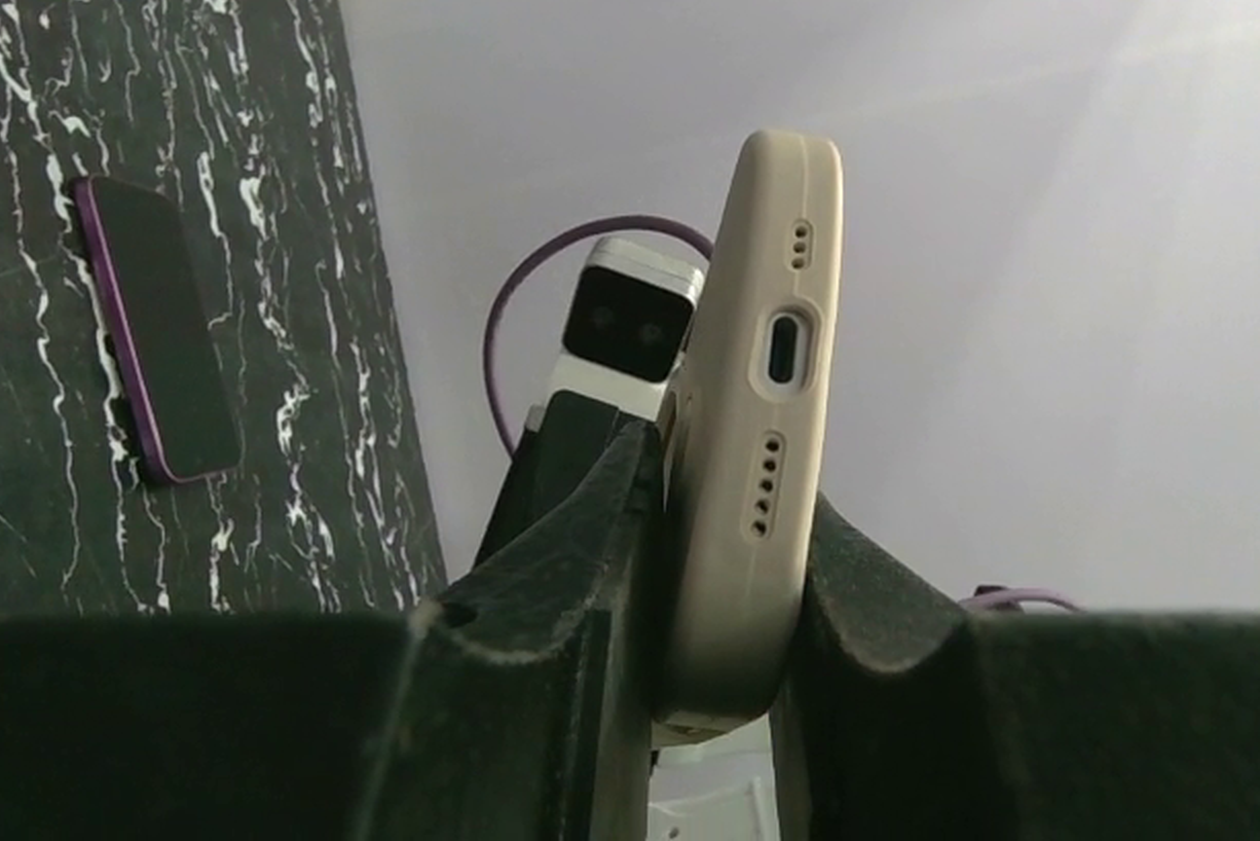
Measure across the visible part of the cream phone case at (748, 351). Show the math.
True size ~ 7.5 cm
Endpoints: (705, 736), (774, 133)
Apparent size = sqrt((774 - 705)**2 + (736 - 133)**2) = 607 px
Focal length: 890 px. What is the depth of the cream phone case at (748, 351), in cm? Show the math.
Depth = focal length * true size / apparent size = 890 * 7.5 / 607 = 11.0 cm
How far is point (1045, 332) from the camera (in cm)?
81.5
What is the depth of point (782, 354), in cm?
10.7
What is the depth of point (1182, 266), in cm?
81.4
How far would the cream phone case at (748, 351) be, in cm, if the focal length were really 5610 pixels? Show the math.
Depth = focal length * true size / apparent size = 5610 * 7.5 / 607 = 69.3 cm
